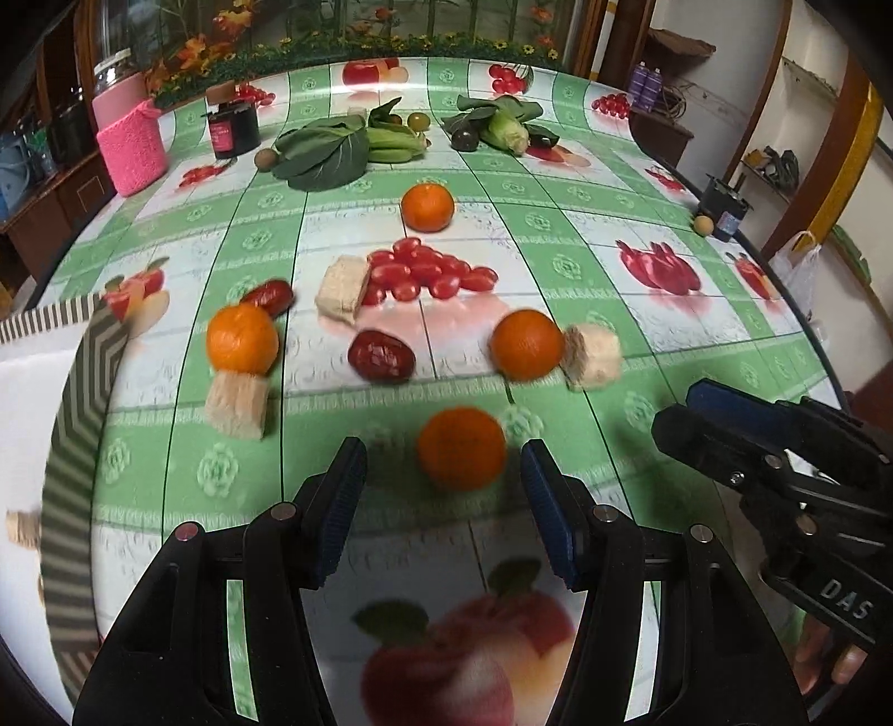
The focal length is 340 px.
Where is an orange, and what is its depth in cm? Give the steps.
Pixel: (460, 444)
Edges: (418, 457), (505, 442)
Size in the image = √((505 - 418)² + (457 - 442)²) = 88 px
True size ≈ 3.0 cm
Depth = focal length × true size / size in the image = 340 × 3.0 / 88 = 11.6 cm
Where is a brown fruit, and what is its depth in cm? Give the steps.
Pixel: (379, 356)
Edges: (350, 345), (412, 372)
Size in the image = √((412 - 350)² + (372 - 345)²) = 68 px
True size ≈ 2.7 cm
Depth = focal length × true size / size in the image = 340 × 2.7 / 68 = 13.5 cm
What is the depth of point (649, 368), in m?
0.166
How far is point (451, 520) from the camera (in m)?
0.116
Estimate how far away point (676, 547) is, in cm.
6.3
